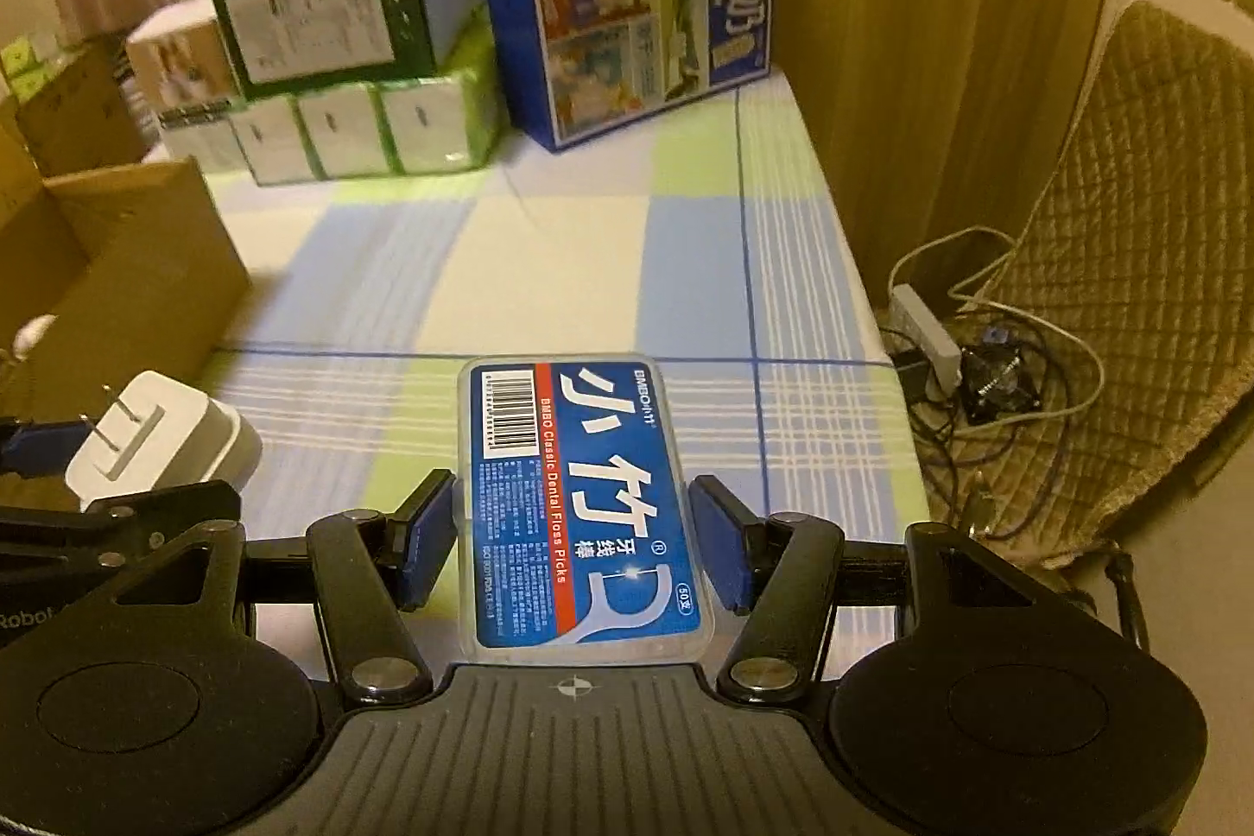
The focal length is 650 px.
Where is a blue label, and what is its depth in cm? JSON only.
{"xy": [582, 555], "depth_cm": 12.2}
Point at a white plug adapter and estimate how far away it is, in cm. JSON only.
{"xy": [165, 434], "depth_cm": 17.6}
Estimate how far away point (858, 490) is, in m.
0.323
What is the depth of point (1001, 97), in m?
0.680
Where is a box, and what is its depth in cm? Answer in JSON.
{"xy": [630, 5], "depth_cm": 51.9}
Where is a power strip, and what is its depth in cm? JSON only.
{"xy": [908, 309], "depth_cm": 73.2}
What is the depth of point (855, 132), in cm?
74.5
